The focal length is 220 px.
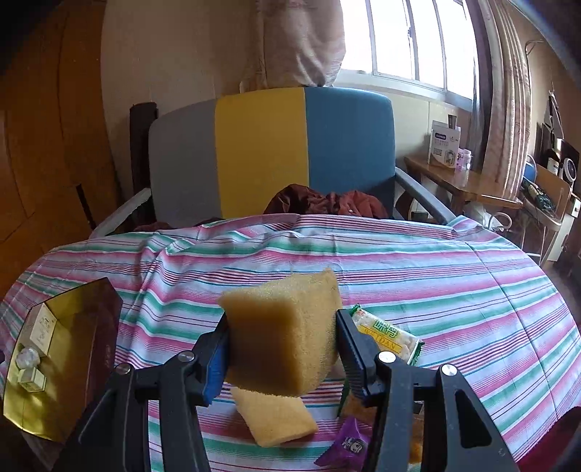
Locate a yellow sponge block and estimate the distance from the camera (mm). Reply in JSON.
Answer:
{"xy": [283, 336], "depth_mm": 78}

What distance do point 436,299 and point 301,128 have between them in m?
0.76

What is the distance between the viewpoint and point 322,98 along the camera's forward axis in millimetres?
731

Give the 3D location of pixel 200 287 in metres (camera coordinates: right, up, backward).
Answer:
(-0.133, -0.053, -0.331)

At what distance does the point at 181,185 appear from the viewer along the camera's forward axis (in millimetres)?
899

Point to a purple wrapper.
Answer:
(345, 447)

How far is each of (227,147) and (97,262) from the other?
655 millimetres

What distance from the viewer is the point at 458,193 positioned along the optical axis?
0.63 metres

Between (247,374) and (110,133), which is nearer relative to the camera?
(247,374)

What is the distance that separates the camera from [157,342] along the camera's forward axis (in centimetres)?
24.8

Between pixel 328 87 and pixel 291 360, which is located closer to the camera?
pixel 291 360

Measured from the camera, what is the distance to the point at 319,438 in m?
0.16

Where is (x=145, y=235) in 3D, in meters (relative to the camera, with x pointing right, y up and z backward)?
(-0.341, 0.045, -0.467)

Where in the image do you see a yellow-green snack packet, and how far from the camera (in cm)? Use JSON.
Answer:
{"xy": [387, 334], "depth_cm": 23.2}

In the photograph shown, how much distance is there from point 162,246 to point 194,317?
22.4cm

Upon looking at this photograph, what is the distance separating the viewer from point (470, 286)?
11.62 inches

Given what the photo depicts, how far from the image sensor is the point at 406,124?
94.5 cm

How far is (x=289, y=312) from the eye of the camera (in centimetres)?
8.0

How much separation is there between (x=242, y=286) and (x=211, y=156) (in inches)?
28.55

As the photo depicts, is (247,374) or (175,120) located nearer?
(247,374)
